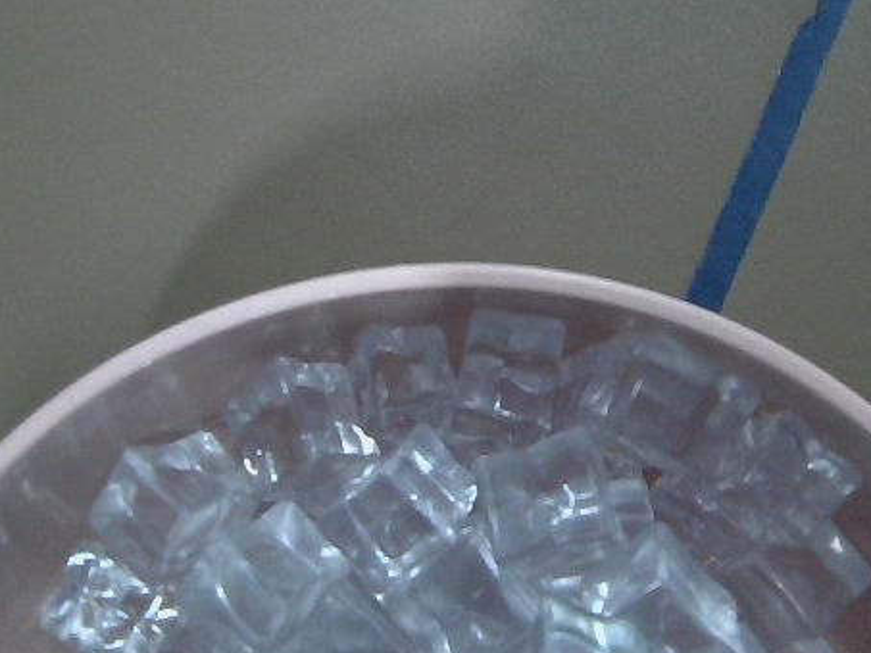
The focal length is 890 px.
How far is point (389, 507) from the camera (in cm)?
18.2
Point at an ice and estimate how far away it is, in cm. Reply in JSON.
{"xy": [166, 498], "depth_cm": 17.9}
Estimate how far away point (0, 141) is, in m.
0.230
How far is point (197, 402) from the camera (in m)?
0.178
